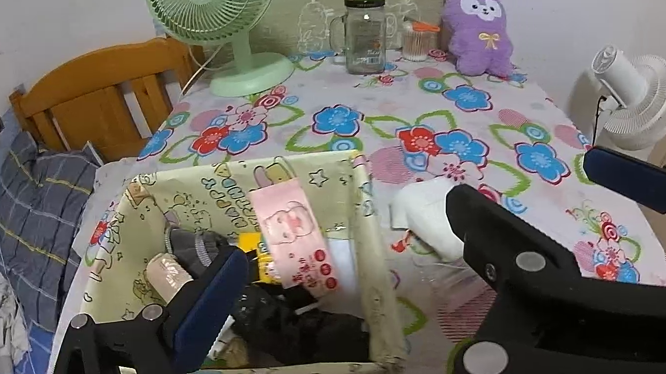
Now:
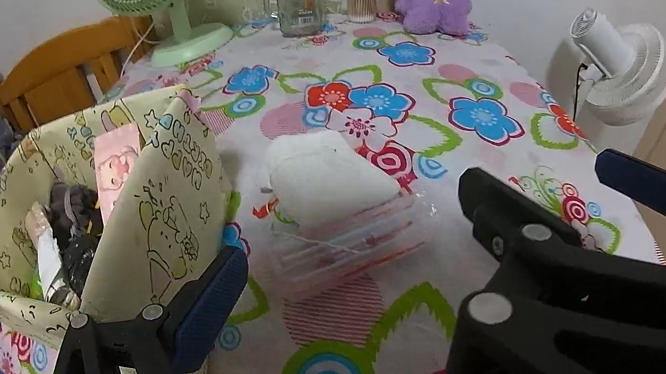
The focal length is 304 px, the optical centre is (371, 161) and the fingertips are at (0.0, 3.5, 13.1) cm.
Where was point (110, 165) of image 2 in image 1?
[278, 220]
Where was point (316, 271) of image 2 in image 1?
[466, 289]
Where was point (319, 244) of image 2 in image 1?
[465, 269]
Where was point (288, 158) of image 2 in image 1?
[429, 204]
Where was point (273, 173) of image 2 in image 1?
[414, 217]
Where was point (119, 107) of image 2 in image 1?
[279, 164]
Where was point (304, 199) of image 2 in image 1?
[448, 236]
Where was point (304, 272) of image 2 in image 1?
[457, 290]
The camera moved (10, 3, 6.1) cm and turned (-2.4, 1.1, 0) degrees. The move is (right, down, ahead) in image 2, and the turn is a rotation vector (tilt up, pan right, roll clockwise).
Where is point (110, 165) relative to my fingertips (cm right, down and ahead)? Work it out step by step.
Match in image 1: (278, 220)
Lens distortion: too large to triangulate
Depth by eye ≈ 14.2 cm
Right of the camera ≈ -16.8 cm
Down from the camera ≈ 0.3 cm
Offset = (right, down, depth) - fingertips = (-16.8, 0.3, 14.2) - (0.0, 3.5, 13.1) = (-16.8, -3.2, 1.1) cm
Between the fingers? no
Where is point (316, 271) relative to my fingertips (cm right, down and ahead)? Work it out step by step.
Match in image 1: (466, 289)
Lens distortion: too large to triangulate
Depth by eye ≈ 16.7 cm
Right of the camera ≈ -3.2 cm
Down from the camera ≈ 6.4 cm
Offset = (right, down, depth) - fingertips = (-3.2, 6.4, 16.7) - (0.0, 3.5, 13.1) = (-3.2, 2.9, 3.6) cm
Between the fingers? no
